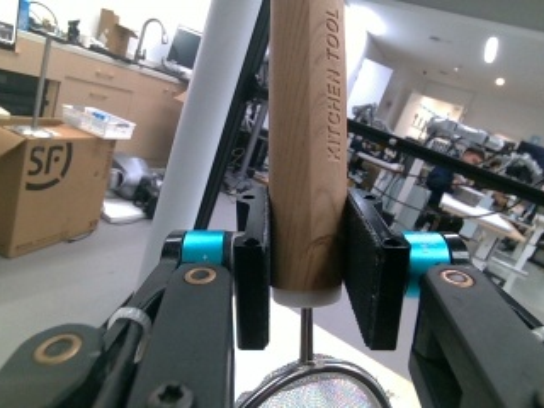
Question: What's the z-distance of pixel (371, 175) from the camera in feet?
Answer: 18.4

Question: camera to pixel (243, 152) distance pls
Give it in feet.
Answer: 12.4

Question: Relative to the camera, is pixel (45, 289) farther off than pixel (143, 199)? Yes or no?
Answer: No

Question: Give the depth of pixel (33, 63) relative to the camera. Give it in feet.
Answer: 7.3

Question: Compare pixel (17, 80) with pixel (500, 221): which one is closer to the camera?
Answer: pixel (17, 80)

